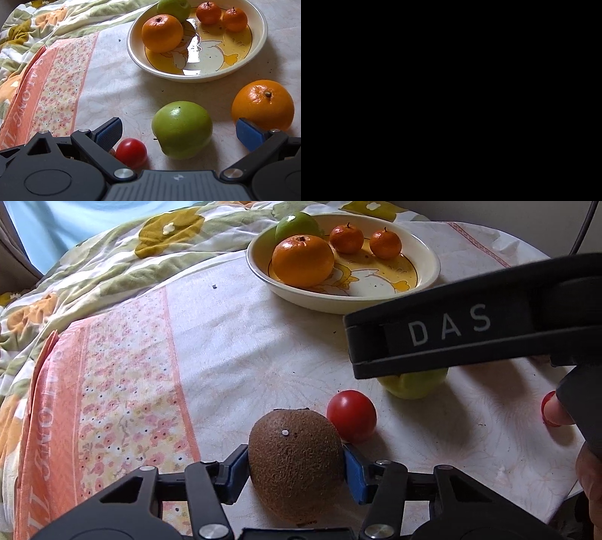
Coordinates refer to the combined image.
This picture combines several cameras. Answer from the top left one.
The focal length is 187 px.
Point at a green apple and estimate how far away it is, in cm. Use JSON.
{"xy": [181, 129], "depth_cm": 14.9}
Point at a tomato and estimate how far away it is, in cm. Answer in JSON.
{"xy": [131, 153], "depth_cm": 16.7}
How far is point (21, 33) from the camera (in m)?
0.812
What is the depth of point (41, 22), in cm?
86.3
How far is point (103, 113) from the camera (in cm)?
23.2
